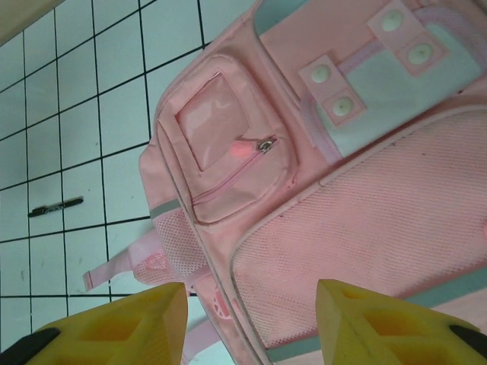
Prompt: If I stand where the camera is, which way do I move my hand to go from the pink strap located at <142, 247> to the pink buckle located at <394, 26>, right or left?
Response: Right.

Prompt: Scanning the image like a line of English text, which would you come to first, the pink buckle located at <394, 26> or the pink strap located at <142, 247>?
Response: The pink strap.

Prompt: Moving your eyes downward from the top of the picture, which do you hit first: the pink buckle located at <394, 26> or the pink strap located at <142, 247>?
Response: The pink buckle.

